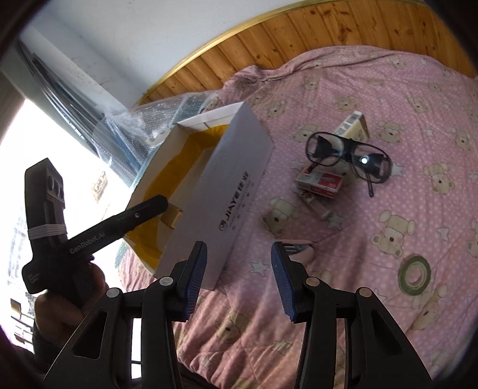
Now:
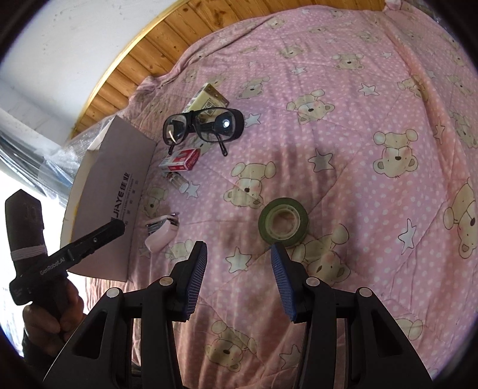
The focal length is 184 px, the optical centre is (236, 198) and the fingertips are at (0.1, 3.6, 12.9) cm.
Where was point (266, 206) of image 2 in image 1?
[404, 259]
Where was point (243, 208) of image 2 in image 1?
[386, 255]
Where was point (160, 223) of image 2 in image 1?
[298, 247]
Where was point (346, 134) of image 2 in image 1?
[458, 215]
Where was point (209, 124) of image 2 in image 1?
[357, 157]
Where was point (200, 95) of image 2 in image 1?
[355, 123]
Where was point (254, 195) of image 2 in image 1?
[397, 246]
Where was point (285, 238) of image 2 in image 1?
[413, 288]
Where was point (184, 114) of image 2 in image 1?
[340, 138]
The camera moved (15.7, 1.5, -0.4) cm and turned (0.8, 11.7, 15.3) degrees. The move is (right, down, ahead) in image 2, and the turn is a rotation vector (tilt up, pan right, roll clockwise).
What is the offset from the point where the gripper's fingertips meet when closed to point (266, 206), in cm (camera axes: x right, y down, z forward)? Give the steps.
In image 1: (404, 259)
Lens distortion: too large to triangulate
Depth by eye: about 17.9 cm
Right of the camera = (x - centre x) * depth / focal length = (266 - 236) * 17.9 / 184 = 2.9 cm
Down from the camera = (y - centre y) * depth / focal length = (206 - 198) * 17.9 / 184 = 0.8 cm
From the fingertips = (right, down, depth) - fingertips = (2.9, 0.8, 17.9) - (0.1, 3.6, 12.9) = (2.8, -2.8, 5.0) cm
Between the fingers? no
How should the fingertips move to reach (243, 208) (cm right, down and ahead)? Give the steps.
In image 1: (386, 255)
Lens distortion: too large to triangulate
Depth by eye: about 20.2 cm
Right of the camera = (x - centre x) * depth / focal length = (243 - 236) * 20.2 / 184 = 0.8 cm
Down from the camera = (y - centre y) * depth / focal length = (208 - 198) * 20.2 / 184 = 1.1 cm
From the fingertips = (right, down, depth) - fingertips = (0.8, 1.1, 20.2) - (0.1, 3.6, 12.9) = (0.7, -2.5, 7.3) cm
Between the fingers? no
